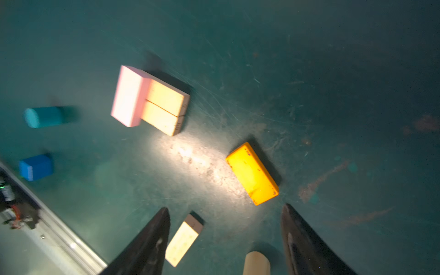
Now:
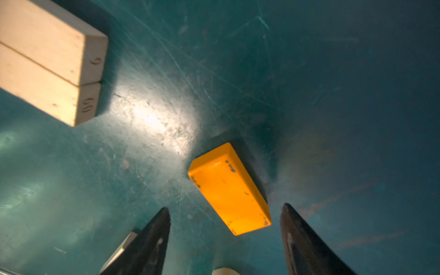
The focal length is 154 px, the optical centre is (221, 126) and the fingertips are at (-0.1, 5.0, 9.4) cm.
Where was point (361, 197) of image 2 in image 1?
[343, 176]
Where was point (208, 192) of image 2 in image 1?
[236, 171]
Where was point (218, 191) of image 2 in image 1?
[242, 169]
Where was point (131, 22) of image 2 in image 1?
[199, 88]
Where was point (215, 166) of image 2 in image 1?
[239, 153]
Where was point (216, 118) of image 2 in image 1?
[239, 128]
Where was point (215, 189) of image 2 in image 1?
[240, 168]
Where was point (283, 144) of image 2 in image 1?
[279, 140]
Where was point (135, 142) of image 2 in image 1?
[197, 146]
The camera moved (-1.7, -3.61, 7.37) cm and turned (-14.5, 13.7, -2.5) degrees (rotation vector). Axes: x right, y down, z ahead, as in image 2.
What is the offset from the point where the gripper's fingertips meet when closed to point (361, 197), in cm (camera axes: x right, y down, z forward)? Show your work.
Same point in image 1: (343, 176)
Lens distortion: small
With the camera's turn undone = (343, 176) rotated by (14.5, -13.7, 2.5) degrees = (287, 135)
Parallax in x = 287 - 361 = -74 px
Pixels from centre = 287 - 221 = 66 px
Depth = (focal length * move right - pixels from centre * move ahead) / parallax = (154 * (-1.7) - 66 * 7.37) / (-74) = (-261.8 - 486.42) / (-74) = -748.22 / (-74) = 10.1 cm
Right of the camera ~ 9.2 cm
Down from the camera ~ 4.4 cm
Offset = (right, down, depth) - fingertips = (9.2, 4.4, 10.1) - (-0.1, 5.0, 9.4) = (9.3, -0.6, 0.7) cm
Would closing now pinch that exact spot? no
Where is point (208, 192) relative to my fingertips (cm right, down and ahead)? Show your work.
Same point in image 1: (236, 171)
Lens distortion: small
With the camera's turn undone = (236, 171) rotated by (14.5, -13.7, 2.5) degrees = (198, 131)
Parallax in y = 131 - 192 = -61 px
Pixels from centre = 131 - 126 = 5 px
Depth = (focal length * move down - pixels from centre * move ahead) / parallax = (154 * (-3.61) - 5 * 7.37) / (-61) = (-555.94 - 36.85) / (-61) = -592.79 / (-61) = 9.7 cm
Right of the camera ~ -0.9 cm
Down from the camera ~ 3.9 cm
Offset = (right, down, depth) - fingertips = (-0.9, 3.9, 9.7) - (-0.1, 5.0, 9.4) = (-0.8, -1.1, 0.3) cm
Would closing now pinch that exact spot? maybe
